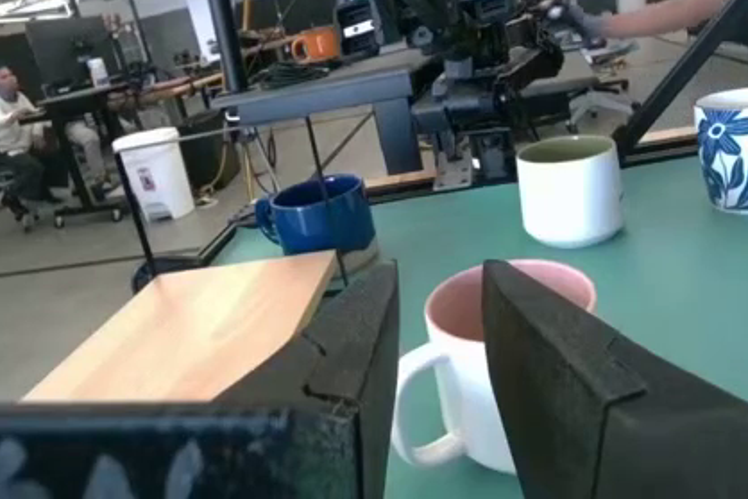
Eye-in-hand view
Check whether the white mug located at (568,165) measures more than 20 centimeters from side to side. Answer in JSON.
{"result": false}
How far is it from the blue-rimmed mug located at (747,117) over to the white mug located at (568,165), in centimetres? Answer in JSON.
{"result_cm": 16.0}
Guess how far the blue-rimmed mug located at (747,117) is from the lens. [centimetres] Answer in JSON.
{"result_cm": 51.2}
